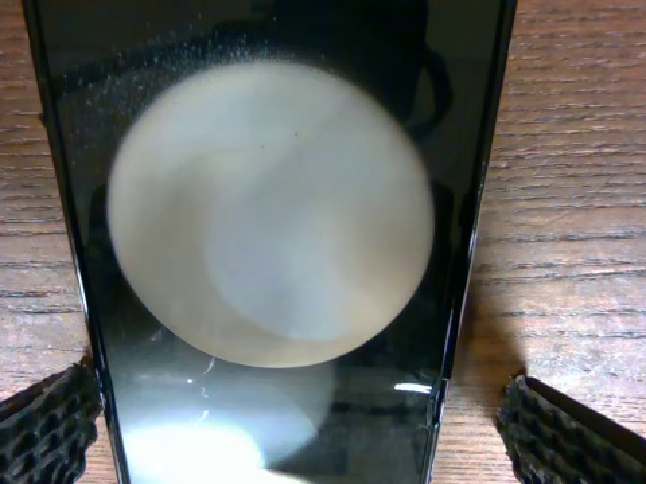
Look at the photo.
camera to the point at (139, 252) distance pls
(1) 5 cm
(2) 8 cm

2

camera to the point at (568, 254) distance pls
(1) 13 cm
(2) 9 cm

2

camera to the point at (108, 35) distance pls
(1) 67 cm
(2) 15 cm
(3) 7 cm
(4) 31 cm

3

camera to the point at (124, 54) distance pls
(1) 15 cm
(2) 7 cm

2

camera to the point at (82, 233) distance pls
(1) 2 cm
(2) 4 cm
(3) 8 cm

3

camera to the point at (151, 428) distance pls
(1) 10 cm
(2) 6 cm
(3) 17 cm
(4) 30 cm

1

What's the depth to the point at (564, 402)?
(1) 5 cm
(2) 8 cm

2

